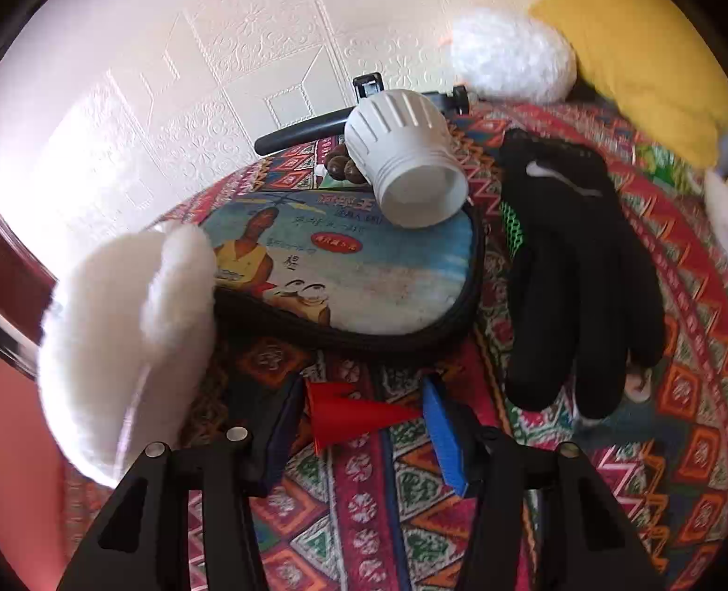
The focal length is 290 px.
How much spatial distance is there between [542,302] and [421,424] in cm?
8.1

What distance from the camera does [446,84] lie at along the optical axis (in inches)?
14.41

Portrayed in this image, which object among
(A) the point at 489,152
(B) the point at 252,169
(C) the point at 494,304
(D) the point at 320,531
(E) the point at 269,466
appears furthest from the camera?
(B) the point at 252,169

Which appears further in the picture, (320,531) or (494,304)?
(494,304)

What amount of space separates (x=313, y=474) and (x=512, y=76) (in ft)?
1.559

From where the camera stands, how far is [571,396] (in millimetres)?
108

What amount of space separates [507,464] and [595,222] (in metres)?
0.143

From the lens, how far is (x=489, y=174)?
0.214 m

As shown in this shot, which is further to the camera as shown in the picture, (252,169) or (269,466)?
(252,169)

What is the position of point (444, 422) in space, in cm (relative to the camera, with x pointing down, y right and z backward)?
(4.2, 2.7, -8.7)

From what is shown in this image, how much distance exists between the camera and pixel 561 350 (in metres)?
0.104

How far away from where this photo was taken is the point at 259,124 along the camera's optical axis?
0.395 meters

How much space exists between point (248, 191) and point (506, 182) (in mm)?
288

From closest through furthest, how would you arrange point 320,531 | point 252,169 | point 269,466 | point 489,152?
1. point 269,466
2. point 320,531
3. point 489,152
4. point 252,169

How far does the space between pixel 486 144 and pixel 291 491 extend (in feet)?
1.070

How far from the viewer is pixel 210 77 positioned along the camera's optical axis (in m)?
0.309

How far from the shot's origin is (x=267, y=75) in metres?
0.331

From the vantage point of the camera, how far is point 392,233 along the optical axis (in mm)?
164

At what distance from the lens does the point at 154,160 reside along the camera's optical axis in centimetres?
39.3

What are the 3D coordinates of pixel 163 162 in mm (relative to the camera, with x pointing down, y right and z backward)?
(-254, -375, -401)

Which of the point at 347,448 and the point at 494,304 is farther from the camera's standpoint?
the point at 494,304

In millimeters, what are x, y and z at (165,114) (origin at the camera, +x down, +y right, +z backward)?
(-315, -339, -333)
